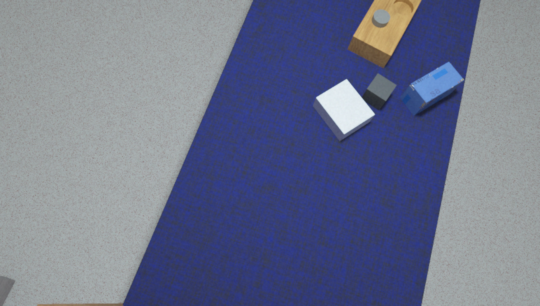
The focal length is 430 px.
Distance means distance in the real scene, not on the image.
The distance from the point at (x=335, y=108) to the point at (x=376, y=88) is 10.0 centimetres.
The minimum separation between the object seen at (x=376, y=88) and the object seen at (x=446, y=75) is 2.4 centimetres.
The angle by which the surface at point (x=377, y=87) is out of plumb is 90 deg.
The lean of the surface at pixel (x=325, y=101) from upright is 90 deg.
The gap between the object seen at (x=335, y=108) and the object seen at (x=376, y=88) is 1.9 centimetres.
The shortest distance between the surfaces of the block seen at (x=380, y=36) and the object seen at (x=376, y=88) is 5.1 centimetres.
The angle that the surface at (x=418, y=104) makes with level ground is 90 deg.
